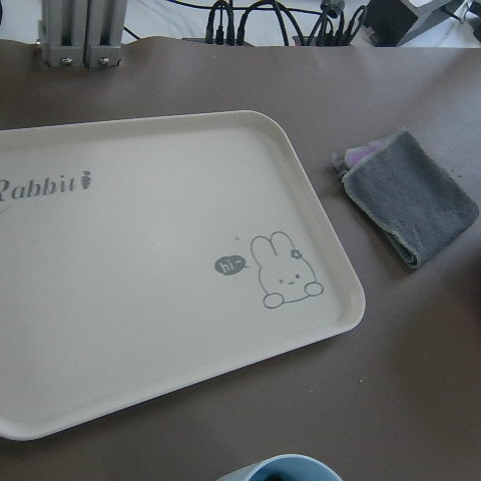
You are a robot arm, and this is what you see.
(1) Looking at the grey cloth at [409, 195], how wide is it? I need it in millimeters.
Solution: 129
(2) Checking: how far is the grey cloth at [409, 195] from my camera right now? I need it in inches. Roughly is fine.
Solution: 19
